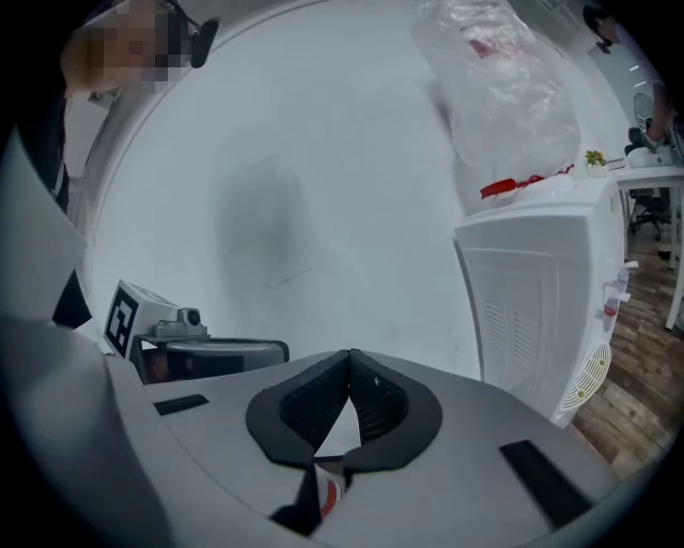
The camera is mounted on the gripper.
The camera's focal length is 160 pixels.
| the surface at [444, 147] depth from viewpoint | 30.9 cm |
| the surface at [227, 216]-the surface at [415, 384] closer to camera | The surface at [415, 384] |
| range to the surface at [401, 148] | 32.0 cm |
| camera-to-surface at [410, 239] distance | 35.4 cm |
